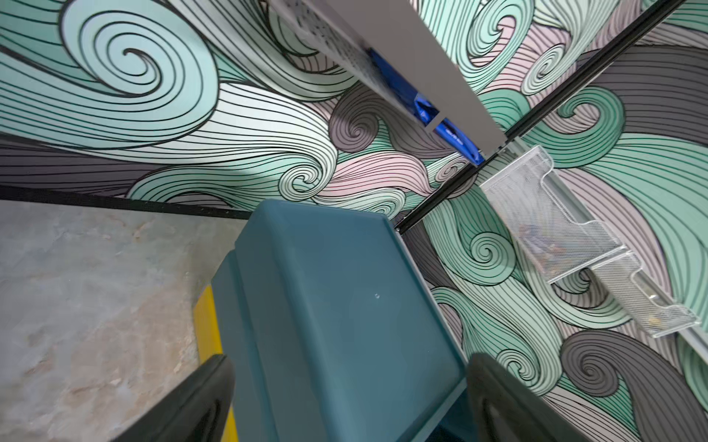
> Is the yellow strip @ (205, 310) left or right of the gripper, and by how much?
Left 7.0 in.
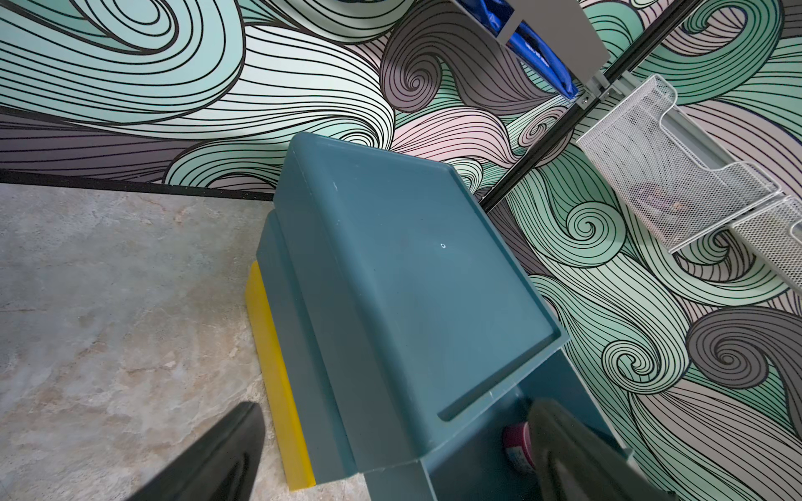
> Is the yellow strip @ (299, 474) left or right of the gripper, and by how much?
Left 3.4 in.
